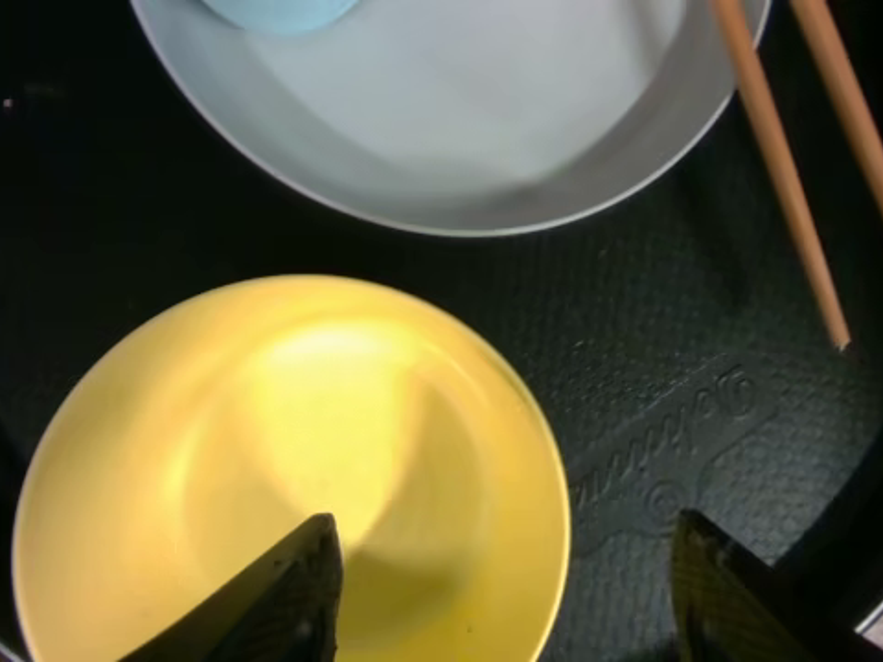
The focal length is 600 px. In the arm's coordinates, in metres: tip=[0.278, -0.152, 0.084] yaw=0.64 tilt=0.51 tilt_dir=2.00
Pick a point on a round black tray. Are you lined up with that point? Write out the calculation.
Round black tray: at (102, 214)
Spot straight below the gripper: (476, 458)
Error right in the picture ≈ -0.111 m
Error up in the picture ≈ 0.070 m
Picture right, in the arm's axes = (cos(yaw), sin(yaw)) = (cos(0.64), sin(0.64)) = (0.802, 0.597)
Picture up, in the arm's axes = (-sin(yaw), cos(yaw)) = (-0.597, 0.802)
Move = error right × picture right + error up × picture up = -0.111 × (0.802, 0.597) + 0.070 × (-0.597, 0.802) = (-0.131, -0.010) m
New position = tip + move = (0.278, -0.152) + (-0.131, -0.010) = (0.147, -0.162) m
Length of the move = √((-0.131)² + (-0.010)²) = 0.131 m
Lined up (within 0.02 m)? 0.131 ≥ 0.02, so no
